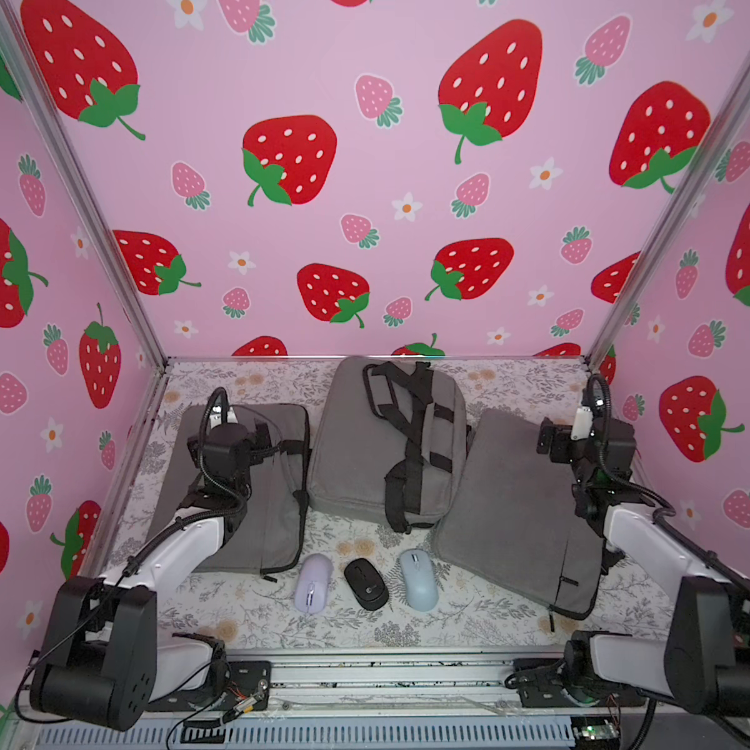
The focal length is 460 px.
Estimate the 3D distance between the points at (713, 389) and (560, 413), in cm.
32.2
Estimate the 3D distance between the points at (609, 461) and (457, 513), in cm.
33.1
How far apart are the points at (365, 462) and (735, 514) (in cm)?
67.6
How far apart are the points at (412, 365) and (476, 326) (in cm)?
21.3
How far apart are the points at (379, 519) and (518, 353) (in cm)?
67.3
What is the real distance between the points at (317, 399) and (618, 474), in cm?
69.1
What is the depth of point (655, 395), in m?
1.022
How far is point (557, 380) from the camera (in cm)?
119.6
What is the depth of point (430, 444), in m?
0.982
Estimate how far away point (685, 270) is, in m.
0.941
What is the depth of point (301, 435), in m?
1.051
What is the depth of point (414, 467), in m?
0.960
